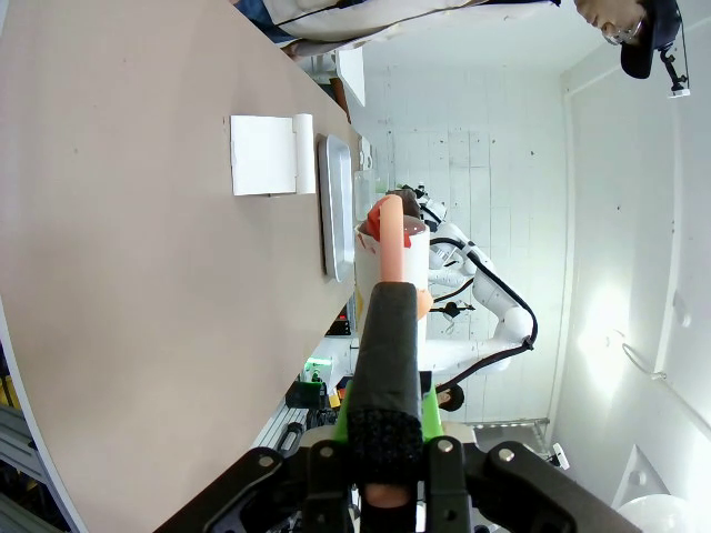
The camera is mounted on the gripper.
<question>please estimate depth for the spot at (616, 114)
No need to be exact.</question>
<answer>237 cm</answer>
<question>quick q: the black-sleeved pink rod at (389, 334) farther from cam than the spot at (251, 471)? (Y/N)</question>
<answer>Y</answer>
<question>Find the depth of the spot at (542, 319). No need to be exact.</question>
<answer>374 cm</answer>
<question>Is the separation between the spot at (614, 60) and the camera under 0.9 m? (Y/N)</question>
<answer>N</answer>
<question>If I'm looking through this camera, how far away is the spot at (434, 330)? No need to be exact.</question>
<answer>376 cm</answer>
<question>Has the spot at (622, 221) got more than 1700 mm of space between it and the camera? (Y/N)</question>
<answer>Y</answer>
